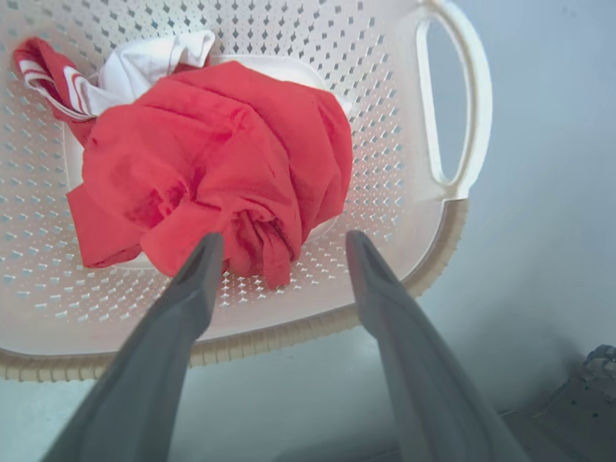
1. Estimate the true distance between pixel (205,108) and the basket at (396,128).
14.3 centimeters
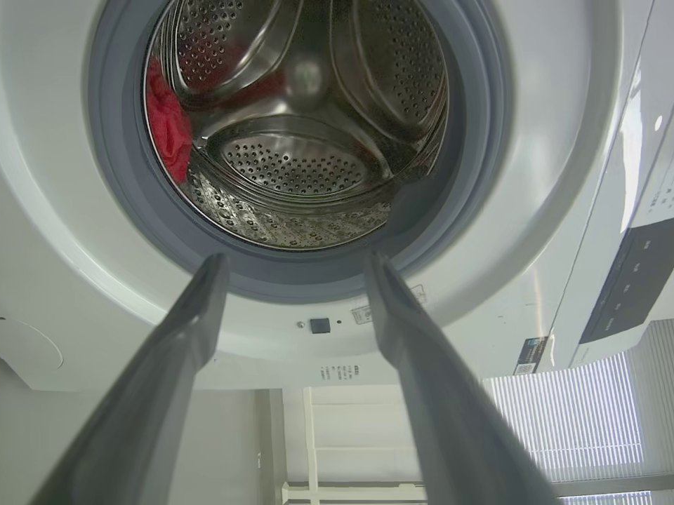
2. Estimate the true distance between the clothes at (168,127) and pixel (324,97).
31.9 centimeters
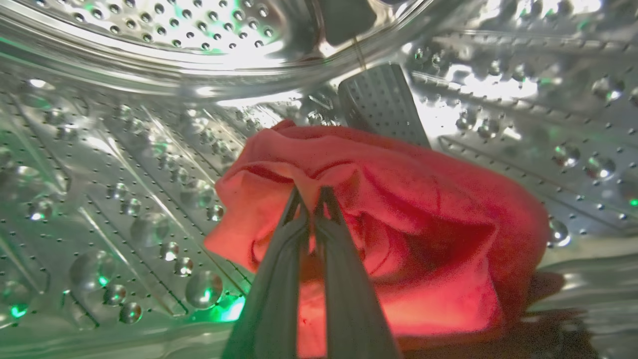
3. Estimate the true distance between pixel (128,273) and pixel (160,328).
4.6 centimeters
